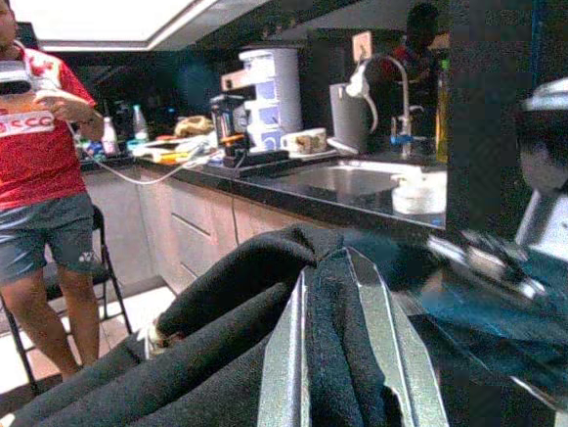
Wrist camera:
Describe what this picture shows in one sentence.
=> A gripper holds dark fabric in front of a kitchen counter with a sink, while a person in a red shirt and grey shorts stands on the left.
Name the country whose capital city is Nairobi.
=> Kenya
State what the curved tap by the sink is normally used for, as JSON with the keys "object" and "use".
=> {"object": "tap", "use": "supplying water for washing and rinsing"}
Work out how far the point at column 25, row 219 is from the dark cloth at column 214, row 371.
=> approximately 140.5cm
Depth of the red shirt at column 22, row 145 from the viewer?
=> approximately 126.3cm
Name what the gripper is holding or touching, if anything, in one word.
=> Fabric
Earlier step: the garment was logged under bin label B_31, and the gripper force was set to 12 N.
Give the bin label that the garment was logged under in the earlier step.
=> Bin label B_31
